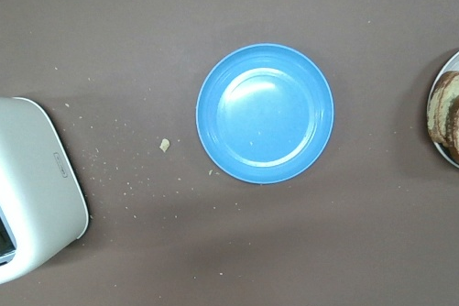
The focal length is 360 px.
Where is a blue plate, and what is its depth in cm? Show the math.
Location: (266, 103)
Endpoints: (215, 163), (314, 64)
Size in pixels = sqrt((314 - 215)**2 + (163 - 64)**2) = 140 px
Physical size ~ 19.8 cm
Distance = focal length * physical size / size in pixels = 360 * 19.8 / 140 = 50.9 cm
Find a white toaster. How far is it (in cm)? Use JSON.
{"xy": [6, 206], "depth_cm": 39.3}
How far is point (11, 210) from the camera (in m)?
0.395
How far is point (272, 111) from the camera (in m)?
0.522
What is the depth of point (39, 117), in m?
0.499
